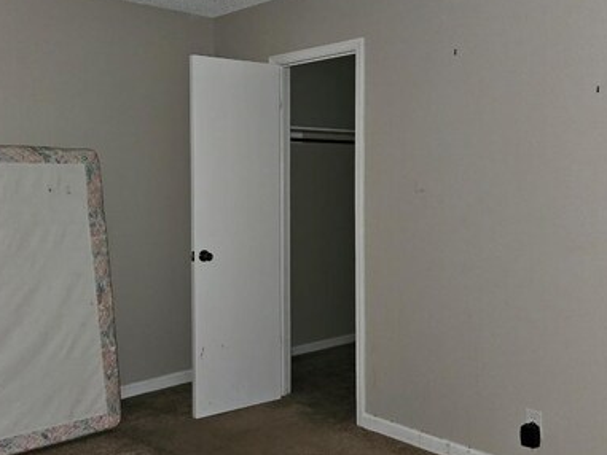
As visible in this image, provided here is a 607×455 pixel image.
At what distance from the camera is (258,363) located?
431 centimetres

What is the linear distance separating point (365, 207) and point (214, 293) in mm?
965

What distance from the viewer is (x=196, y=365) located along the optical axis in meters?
4.01

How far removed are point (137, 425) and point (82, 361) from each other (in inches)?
18.1

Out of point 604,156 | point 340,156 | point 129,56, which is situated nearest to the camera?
point 604,156

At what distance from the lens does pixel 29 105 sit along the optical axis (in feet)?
12.5

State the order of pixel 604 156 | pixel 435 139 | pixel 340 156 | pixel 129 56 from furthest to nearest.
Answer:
pixel 340 156 > pixel 129 56 > pixel 435 139 > pixel 604 156

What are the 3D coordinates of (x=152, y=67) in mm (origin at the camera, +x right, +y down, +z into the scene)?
(-918, -973, 4391)

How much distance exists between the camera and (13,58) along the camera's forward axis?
147 inches

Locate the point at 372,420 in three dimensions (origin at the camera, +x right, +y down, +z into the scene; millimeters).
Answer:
(350, 1004, 3895)

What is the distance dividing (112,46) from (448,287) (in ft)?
7.61

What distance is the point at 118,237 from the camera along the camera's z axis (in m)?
4.27

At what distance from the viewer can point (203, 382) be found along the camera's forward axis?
159 inches

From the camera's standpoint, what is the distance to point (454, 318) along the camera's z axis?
3512 mm

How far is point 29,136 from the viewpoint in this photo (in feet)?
12.5

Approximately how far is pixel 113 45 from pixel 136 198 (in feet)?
2.97

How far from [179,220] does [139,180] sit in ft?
1.30

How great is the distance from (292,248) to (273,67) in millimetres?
1541

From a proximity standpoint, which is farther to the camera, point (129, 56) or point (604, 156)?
point (129, 56)

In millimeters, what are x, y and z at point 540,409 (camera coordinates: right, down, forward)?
(991, 766, 3221)

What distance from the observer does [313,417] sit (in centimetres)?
410

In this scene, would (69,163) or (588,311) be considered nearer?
(588,311)

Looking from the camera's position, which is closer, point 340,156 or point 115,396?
point 115,396
